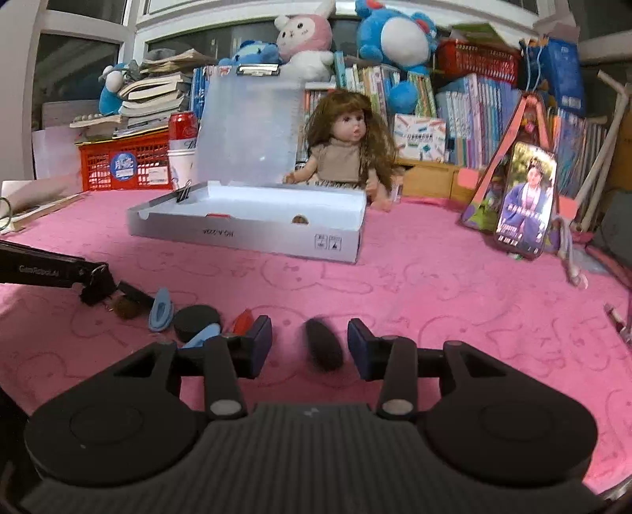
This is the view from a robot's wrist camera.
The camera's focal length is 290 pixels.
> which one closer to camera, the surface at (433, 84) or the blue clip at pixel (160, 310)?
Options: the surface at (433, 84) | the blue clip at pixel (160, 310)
the blue clip at pixel (160, 310)
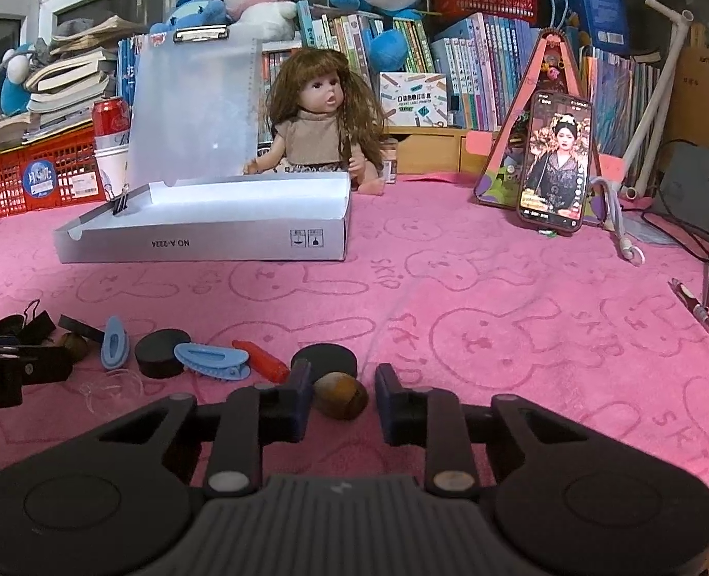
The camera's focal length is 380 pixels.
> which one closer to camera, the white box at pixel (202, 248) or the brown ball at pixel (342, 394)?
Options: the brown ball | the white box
the brown ball
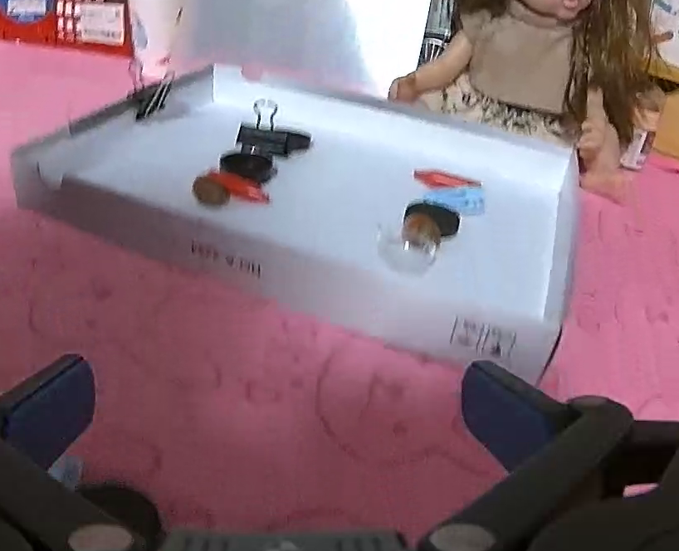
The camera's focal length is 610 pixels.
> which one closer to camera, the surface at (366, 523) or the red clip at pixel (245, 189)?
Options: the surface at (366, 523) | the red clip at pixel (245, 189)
the surface at (366, 523)
